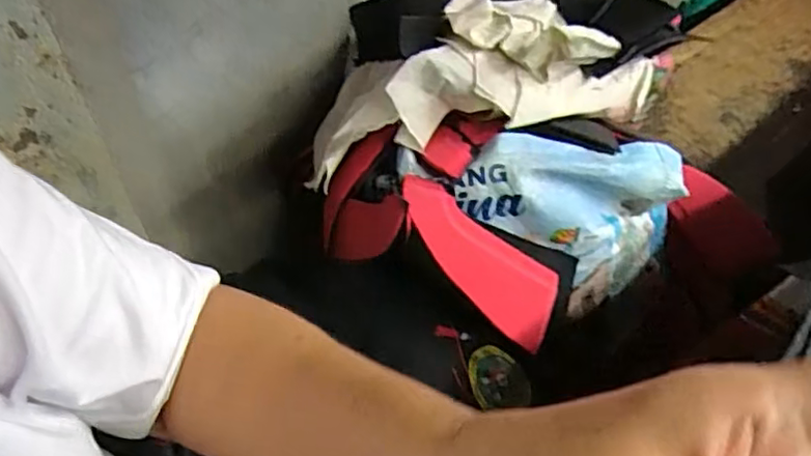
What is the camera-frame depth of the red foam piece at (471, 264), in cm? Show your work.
Opposite edges: (402, 192), (553, 308)
True span across the line of sight ≈ 16.3 cm
Span in the image = sqrt((553 - 402)^2 + (308 - 192)^2) = 190 px
Focal length ≈ 650 px
Depth = focal length * true span / span in the image = 650 * 16.3 / 190 = 55.8 cm
